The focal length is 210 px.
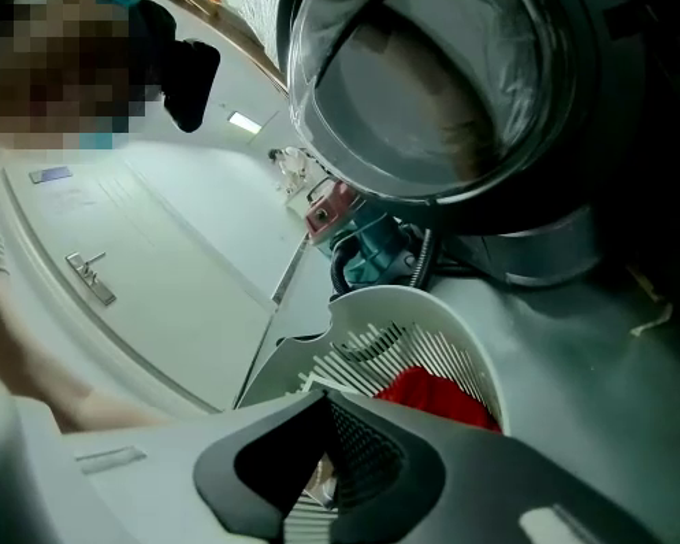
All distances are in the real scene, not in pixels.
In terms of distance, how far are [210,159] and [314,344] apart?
306.3cm

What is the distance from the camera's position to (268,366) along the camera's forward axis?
307mm

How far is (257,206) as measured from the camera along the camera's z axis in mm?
2672

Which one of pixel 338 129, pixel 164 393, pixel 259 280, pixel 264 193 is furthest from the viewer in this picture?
pixel 264 193

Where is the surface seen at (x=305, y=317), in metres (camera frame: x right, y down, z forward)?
(-0.202, 0.265, 1.184)

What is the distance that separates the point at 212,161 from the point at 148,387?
109.61 inches

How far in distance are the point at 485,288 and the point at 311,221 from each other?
56.7cm

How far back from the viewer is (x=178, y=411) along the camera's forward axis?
0.64 m

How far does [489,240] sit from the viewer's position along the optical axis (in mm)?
370

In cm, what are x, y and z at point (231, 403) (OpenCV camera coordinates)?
(-57.2, 68.2, 88.0)

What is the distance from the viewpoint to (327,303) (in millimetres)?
1122

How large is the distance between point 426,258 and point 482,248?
0.470 ft

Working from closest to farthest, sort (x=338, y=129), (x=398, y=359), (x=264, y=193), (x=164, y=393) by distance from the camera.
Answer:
(x=338, y=129) < (x=398, y=359) < (x=164, y=393) < (x=264, y=193)

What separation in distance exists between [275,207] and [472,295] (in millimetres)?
3196

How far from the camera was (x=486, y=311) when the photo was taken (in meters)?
0.45

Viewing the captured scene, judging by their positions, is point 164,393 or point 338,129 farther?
point 164,393

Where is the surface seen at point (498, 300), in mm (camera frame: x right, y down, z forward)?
(391, 62, 437)

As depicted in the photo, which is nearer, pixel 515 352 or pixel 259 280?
pixel 515 352

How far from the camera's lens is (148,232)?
1033 millimetres

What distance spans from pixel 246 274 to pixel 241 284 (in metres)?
0.16

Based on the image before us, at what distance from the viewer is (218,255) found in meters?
1.48

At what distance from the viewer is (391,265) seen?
2.328 ft

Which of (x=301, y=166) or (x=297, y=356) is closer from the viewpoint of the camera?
(x=297, y=356)
